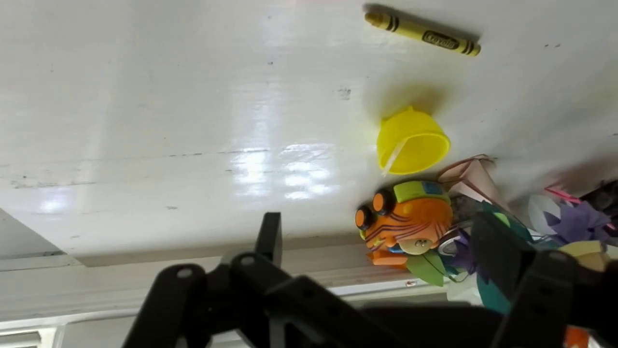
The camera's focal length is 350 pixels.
If you spun the picture half a turn, which of the yellow crayon or the orange toy car would sit higher in the frame?
a) the orange toy car
b) the yellow crayon
Answer: a
Sorting objects by depth in ascending order, with depth measured from the camera, which comes last, the yellow crayon or the orange toy car?
a) the yellow crayon
b) the orange toy car
Answer: b
If this photo were flipped upside down, would the yellow crayon appear above the orange toy car?
a) no
b) yes
Answer: a
Suppose you skip the orange toy car except when it is nearer the camera than the yellow crayon. Do you skip the orange toy car?
a) no
b) yes
Answer: b
